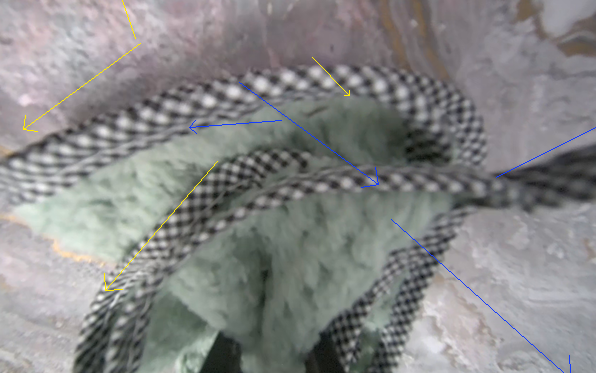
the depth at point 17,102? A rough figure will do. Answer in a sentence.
In camera coordinates, point 17,102 has a depth of 5 cm.
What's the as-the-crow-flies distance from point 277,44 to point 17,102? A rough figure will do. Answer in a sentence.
The distance from point 277,44 to point 17,102 is 7 cm.
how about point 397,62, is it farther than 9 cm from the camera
No
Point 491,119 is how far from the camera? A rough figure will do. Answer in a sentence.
The scene depth at point 491,119 is 8 cm.
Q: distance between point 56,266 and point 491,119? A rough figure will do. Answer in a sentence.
Point 56,266 and point 491,119 sit about 15 cm from each other.
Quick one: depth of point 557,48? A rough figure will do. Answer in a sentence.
Along the camera's viewing axis, point 557,48 is 7 cm out.
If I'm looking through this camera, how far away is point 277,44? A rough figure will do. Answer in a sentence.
Measured from the camera, point 277,44 is 6 cm away.
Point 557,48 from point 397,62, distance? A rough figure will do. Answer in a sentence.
The distance separating point 557,48 and point 397,62 is roughly 4 cm.
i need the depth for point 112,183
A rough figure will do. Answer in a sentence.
Point 112,183 lies at roughly 6 cm from the camera.
